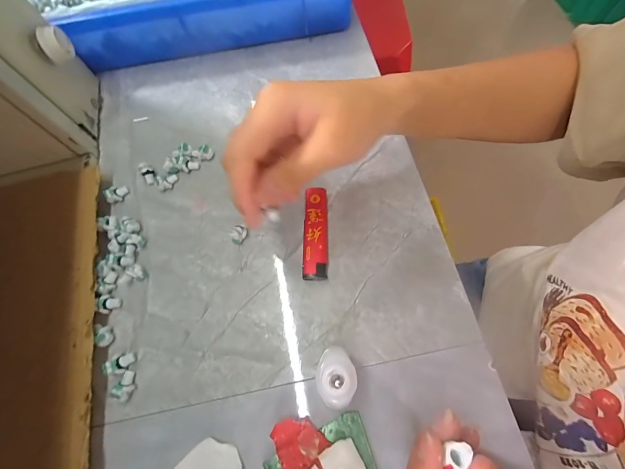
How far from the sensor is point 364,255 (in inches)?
9.72

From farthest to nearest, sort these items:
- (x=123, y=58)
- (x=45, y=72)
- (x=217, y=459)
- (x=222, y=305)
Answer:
(x=123, y=58), (x=45, y=72), (x=222, y=305), (x=217, y=459)

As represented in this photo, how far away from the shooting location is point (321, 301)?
23.6 centimetres

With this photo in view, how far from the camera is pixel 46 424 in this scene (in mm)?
210

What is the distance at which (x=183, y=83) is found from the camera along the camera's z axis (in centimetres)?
33.6

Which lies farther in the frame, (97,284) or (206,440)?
(97,284)

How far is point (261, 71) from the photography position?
0.333 metres

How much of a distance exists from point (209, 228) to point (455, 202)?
0.444m

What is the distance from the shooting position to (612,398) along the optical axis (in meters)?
0.207

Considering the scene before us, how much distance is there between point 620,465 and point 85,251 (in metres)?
0.423

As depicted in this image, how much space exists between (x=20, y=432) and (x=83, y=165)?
215mm

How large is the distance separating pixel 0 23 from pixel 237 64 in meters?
0.186

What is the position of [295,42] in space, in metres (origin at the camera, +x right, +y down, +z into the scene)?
(-0.018, -0.213, 0.342)

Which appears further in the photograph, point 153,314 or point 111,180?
point 111,180

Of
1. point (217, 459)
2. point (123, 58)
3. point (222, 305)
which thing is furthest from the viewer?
point (123, 58)

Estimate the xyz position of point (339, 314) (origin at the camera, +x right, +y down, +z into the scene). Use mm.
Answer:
(21, 60, 231)

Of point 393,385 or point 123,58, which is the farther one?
point 123,58

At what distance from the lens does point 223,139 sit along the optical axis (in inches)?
11.83

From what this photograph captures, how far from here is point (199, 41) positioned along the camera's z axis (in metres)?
0.334

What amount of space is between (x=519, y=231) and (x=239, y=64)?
19.77 inches

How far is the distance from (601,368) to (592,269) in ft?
0.221

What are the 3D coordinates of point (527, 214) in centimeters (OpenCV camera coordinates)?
(35.8, -3.3, 50.8)

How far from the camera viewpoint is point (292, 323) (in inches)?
9.12
